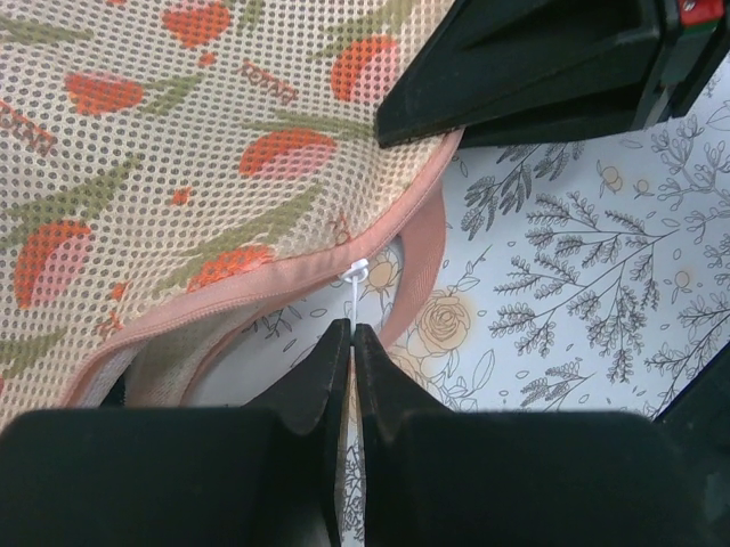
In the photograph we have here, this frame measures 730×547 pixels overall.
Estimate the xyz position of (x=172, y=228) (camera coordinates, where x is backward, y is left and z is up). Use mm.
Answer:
(-126, 52, 14)

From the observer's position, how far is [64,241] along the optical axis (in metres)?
0.128

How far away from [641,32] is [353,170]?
8.0 cm

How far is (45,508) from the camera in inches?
1.16

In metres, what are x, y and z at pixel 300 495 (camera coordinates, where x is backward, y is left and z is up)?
(-0.049, 0.006, -0.024)

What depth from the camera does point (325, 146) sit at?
138 mm

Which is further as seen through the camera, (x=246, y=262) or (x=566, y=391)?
(x=566, y=391)

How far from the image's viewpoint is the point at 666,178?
9.37 inches

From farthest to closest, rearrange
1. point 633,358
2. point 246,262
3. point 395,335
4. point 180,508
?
point 633,358, point 395,335, point 246,262, point 180,508

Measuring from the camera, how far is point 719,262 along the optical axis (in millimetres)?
243

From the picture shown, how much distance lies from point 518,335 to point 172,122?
176 millimetres

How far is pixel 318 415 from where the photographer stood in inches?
2.84

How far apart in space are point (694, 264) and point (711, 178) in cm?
5.0

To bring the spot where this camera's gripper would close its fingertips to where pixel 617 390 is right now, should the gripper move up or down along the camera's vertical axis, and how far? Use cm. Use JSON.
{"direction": "down", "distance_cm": 4.0}

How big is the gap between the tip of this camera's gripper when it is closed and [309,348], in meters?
0.055

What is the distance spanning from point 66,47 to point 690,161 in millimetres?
294

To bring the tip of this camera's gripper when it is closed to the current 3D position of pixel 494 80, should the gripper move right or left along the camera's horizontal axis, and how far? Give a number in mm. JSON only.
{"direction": "right", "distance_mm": 42}

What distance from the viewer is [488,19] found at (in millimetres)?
132

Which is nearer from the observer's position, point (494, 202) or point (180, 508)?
point (180, 508)

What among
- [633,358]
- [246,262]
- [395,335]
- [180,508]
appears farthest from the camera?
[633,358]

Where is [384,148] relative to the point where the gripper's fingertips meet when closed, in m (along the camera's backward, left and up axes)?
(-0.004, -0.011, 0.062)

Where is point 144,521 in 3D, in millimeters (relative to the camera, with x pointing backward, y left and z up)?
(-29, 14, -16)

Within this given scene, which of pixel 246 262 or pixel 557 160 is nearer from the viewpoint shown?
pixel 246 262

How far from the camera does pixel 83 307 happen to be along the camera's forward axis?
13.2 centimetres

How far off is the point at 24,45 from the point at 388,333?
0.555 feet

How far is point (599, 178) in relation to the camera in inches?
9.06
